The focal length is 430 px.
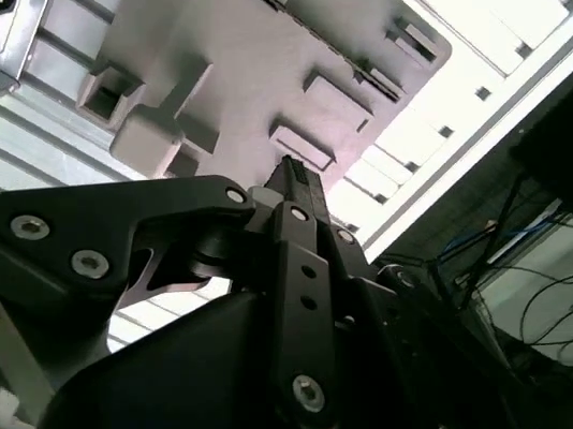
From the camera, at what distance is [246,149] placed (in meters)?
0.36

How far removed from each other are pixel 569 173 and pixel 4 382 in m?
1.27

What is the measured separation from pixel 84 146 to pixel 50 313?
0.33 m

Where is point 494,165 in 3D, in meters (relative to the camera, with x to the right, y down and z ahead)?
(0.601, -0.142, 1.254)

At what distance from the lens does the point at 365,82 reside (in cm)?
30.5

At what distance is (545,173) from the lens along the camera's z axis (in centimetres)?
115.7

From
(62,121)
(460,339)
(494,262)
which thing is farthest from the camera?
(494,262)

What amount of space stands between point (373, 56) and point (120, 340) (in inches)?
16.03

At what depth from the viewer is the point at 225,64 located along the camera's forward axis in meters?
0.32

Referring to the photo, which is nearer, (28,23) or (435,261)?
(28,23)

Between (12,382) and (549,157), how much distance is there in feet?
4.38

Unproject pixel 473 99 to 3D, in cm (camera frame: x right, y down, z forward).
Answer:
(14.9, -9.2, 34.4)

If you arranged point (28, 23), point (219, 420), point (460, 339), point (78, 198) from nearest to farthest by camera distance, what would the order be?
point (219, 420) → point (78, 198) → point (460, 339) → point (28, 23)

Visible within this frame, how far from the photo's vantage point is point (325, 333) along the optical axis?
0.08 m

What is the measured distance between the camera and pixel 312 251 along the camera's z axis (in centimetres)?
10.7

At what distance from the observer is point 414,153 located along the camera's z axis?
37.0 centimetres

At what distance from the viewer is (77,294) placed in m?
0.07

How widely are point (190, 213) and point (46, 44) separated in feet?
0.98

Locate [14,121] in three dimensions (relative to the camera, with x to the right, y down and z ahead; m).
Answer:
(-0.233, -0.080, 0.349)

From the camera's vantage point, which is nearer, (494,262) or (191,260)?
(191,260)

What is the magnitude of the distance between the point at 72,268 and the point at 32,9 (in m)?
0.31

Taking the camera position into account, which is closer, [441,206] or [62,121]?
[62,121]

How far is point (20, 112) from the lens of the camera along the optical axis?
0.34 meters
